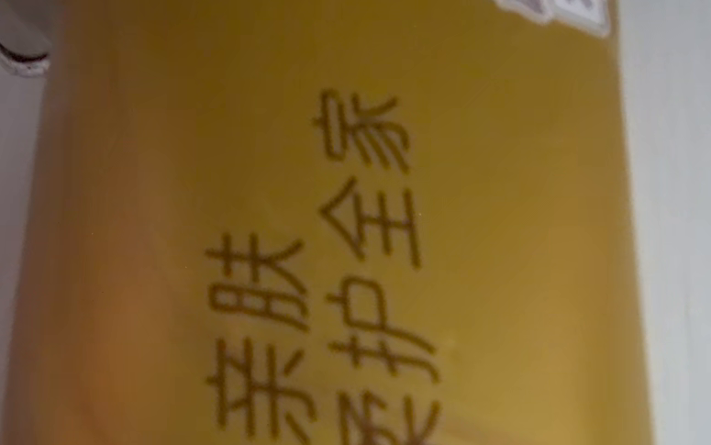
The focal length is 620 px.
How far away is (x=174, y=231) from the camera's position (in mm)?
63

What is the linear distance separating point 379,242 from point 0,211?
0.483ft

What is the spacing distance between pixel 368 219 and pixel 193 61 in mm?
26

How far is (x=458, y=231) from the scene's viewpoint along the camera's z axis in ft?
0.213

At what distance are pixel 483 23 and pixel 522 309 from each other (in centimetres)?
3.1

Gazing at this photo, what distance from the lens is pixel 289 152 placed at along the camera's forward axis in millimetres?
66

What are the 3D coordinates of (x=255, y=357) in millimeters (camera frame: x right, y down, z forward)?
(-10, 12, 59)

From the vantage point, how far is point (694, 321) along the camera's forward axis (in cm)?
14.2

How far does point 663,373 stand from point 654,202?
40 millimetres

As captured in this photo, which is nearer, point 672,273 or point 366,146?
point 366,146

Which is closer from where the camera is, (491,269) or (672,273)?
(491,269)

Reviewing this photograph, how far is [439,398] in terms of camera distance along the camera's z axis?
0.193 feet

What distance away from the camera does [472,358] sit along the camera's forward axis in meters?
0.060

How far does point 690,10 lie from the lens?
17.9 cm

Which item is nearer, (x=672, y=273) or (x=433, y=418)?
(x=433, y=418)

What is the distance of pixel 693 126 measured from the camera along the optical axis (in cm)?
16.4

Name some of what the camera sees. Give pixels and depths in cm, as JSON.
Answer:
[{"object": "gold tissue box", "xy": [319, 357], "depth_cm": 5.9}]

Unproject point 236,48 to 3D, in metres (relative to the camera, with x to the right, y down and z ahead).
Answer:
(-0.013, -0.017, 0.071)
